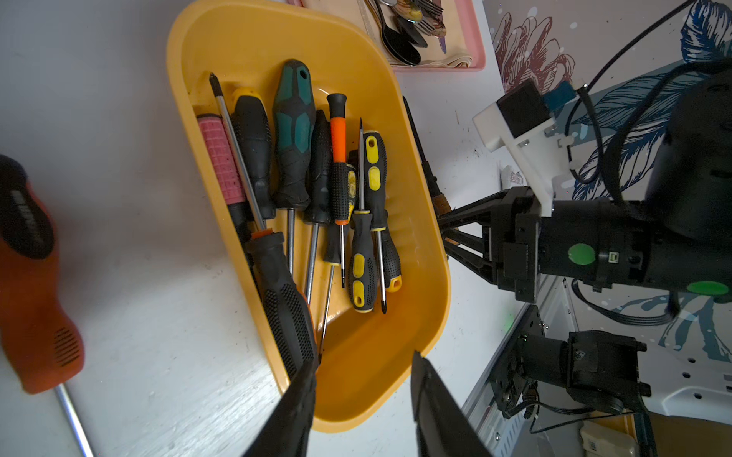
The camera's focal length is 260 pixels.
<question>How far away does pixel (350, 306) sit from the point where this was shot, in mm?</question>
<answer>It's roughly 237 mm from the lens.</answer>
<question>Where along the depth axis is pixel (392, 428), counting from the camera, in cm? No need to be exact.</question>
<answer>26 cm, roughly.</answer>
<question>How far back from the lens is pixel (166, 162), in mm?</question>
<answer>Somewhere near 162 mm.</answer>
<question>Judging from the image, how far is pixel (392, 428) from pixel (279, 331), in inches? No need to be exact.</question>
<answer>The distance is about 7 in.</answer>
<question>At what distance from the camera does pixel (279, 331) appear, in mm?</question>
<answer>About 161 mm from the camera.</answer>
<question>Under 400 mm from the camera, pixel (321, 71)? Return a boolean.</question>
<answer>true</answer>
